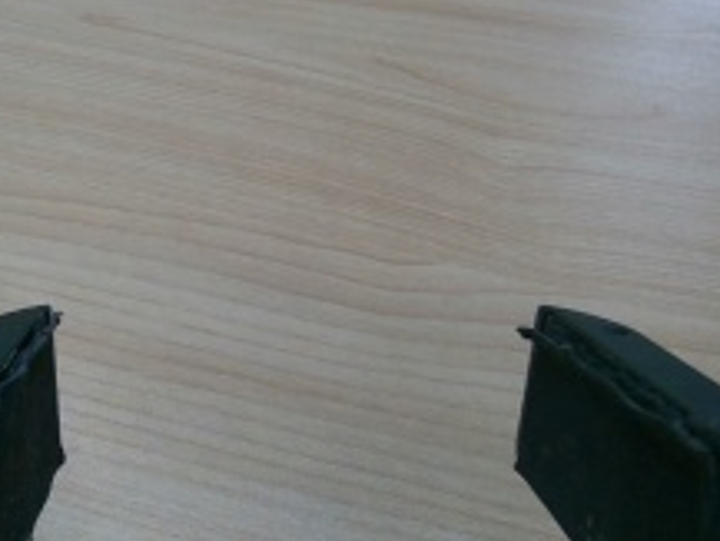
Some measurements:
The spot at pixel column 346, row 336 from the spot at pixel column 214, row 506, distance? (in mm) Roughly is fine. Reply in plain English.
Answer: Just about 56 mm.
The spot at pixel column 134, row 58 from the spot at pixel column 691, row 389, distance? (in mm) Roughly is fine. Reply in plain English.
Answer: Just about 231 mm.
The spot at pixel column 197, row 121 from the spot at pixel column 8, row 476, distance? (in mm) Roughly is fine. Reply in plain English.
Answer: Just about 180 mm.
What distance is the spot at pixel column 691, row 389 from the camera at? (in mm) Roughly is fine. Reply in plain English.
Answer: The spot at pixel column 691, row 389 sits about 80 mm away.
